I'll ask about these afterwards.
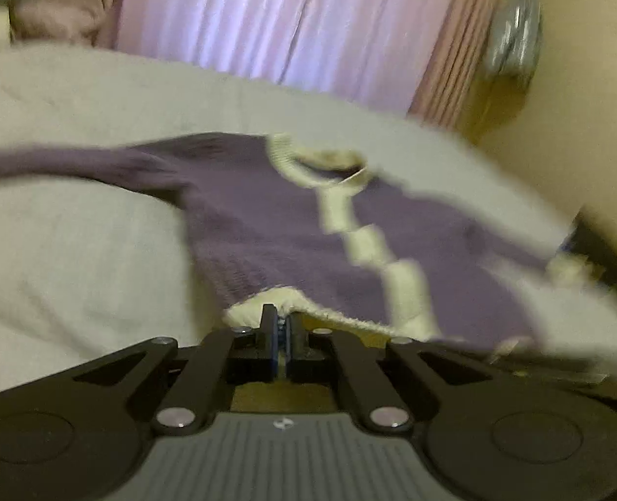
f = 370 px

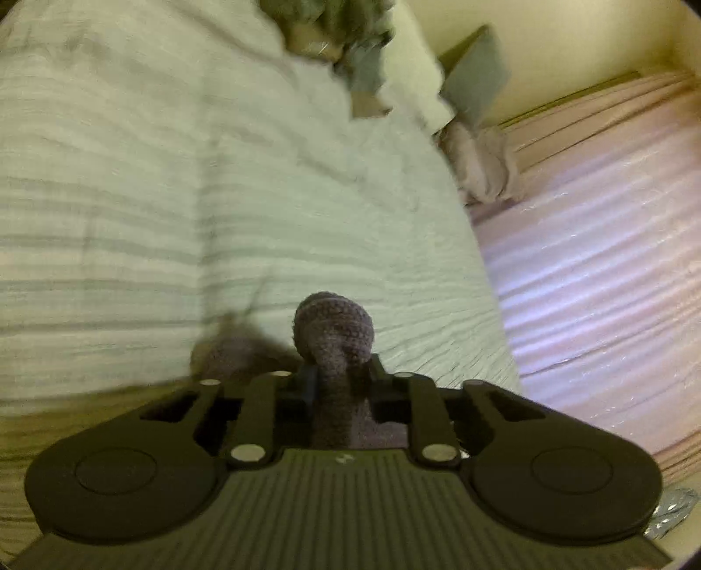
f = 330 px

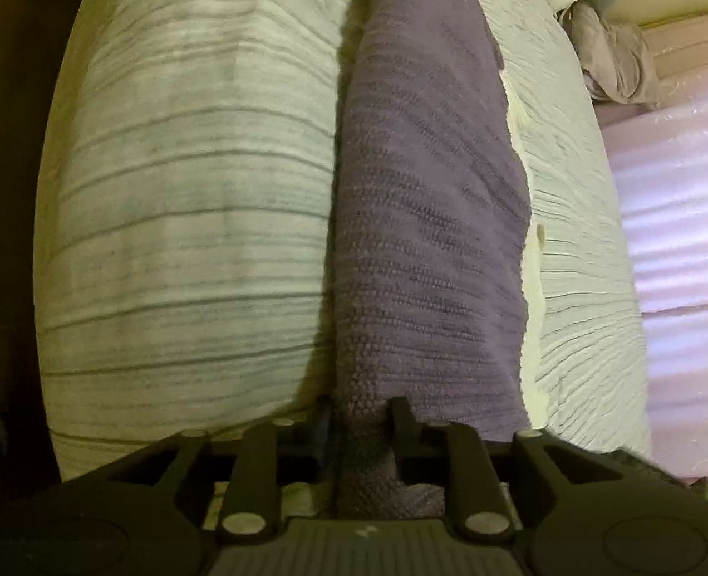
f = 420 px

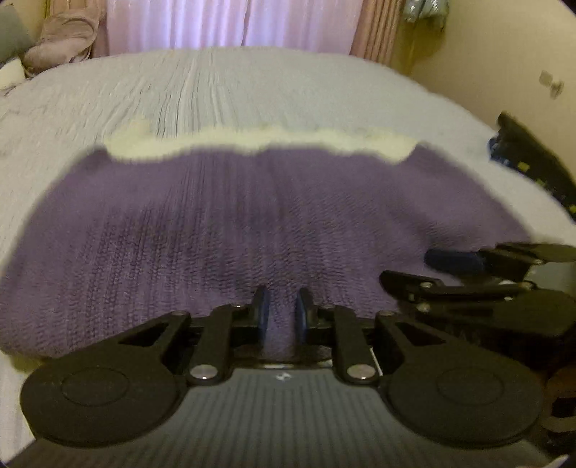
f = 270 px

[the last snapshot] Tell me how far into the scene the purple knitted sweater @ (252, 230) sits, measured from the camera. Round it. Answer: 7 in.
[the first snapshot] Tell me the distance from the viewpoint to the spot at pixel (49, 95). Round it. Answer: 21 in.
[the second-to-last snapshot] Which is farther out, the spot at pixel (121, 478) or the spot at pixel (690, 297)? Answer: The spot at pixel (690, 297).
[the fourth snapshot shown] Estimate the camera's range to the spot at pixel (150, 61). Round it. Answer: 29 in.
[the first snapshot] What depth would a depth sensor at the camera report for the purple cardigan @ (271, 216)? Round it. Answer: 16 in.
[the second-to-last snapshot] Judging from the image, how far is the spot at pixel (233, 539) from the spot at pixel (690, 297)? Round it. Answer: 78 in.
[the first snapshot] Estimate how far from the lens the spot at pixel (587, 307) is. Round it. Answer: 21 in.
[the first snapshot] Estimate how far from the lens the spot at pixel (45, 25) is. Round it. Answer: 36 in.
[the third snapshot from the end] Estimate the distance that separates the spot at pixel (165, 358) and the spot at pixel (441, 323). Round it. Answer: 18 in.
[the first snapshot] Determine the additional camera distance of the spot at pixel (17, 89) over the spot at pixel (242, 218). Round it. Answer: 5 in.
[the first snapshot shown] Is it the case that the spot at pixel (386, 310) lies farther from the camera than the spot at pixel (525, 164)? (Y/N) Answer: N.
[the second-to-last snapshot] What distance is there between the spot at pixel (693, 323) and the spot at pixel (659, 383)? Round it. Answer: 12 in.
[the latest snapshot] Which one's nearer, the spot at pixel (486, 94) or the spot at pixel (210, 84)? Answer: The spot at pixel (210, 84).
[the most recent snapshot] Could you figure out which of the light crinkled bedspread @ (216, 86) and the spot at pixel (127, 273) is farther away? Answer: The light crinkled bedspread @ (216, 86).
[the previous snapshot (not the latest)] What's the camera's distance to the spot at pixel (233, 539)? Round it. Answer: 2 in.
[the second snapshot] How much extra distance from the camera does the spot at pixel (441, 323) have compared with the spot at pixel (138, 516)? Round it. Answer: 19 in.
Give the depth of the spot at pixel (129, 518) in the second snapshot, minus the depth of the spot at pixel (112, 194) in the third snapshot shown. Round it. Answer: -4 in.
